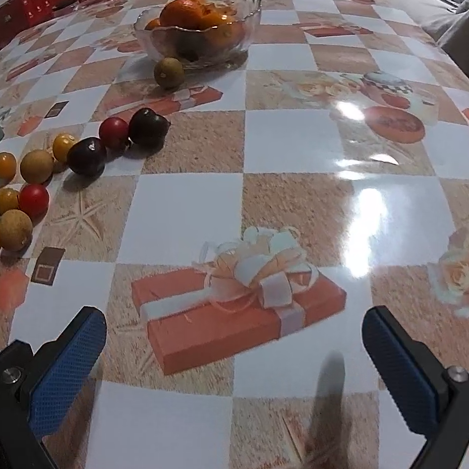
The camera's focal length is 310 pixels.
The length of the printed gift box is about 86 millimeters.
